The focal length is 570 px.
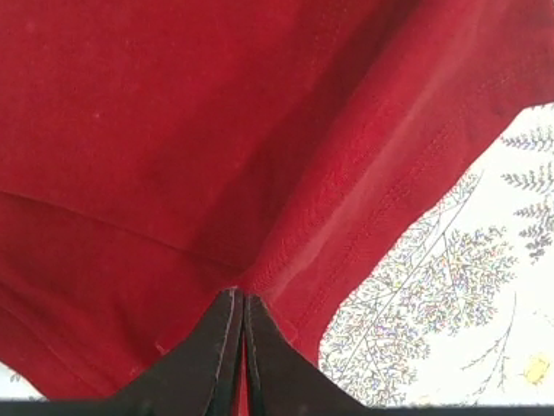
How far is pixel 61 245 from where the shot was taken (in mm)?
214

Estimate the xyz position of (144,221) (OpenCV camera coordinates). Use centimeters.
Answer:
(-5.2, 0.5, 22.1)

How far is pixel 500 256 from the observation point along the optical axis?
0.28m

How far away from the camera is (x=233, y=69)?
21.5 centimetres

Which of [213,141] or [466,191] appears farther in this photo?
[466,191]

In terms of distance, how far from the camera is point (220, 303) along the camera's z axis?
0.438ft

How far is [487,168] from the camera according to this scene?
26.7 centimetres

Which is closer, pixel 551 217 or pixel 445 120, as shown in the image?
pixel 445 120

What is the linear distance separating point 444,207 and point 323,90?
0.08m

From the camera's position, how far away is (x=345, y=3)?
22.1cm

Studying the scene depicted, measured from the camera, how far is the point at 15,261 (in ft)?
0.69

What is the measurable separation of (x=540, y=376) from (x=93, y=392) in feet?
0.78

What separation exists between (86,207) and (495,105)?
6.97 inches

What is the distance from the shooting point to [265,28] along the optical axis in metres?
0.21

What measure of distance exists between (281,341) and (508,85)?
192 millimetres

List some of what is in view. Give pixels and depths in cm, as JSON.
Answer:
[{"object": "cloth", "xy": [156, 102], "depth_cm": 21.0}]

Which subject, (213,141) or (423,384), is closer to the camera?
(213,141)

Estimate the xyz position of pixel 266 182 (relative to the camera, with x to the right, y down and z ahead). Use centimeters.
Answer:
(-0.4, -1.0, 23.1)
